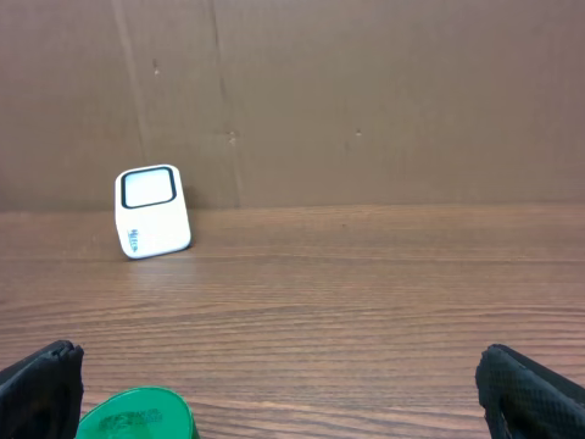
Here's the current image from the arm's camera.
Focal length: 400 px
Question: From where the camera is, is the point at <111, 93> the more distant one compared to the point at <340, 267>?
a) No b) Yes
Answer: b)

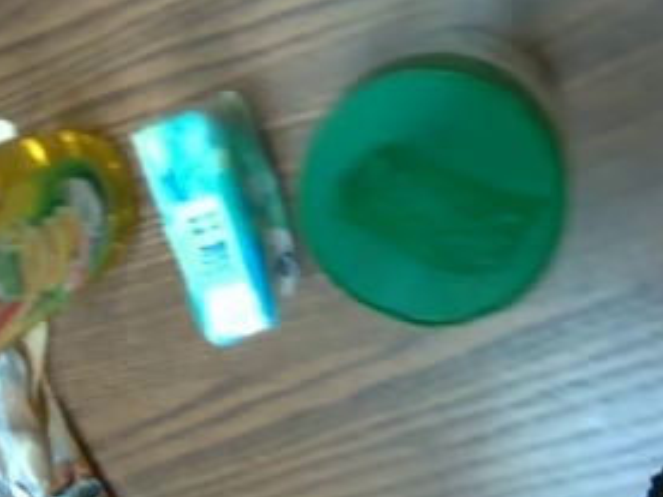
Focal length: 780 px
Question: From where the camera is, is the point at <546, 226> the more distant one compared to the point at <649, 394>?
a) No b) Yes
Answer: a)

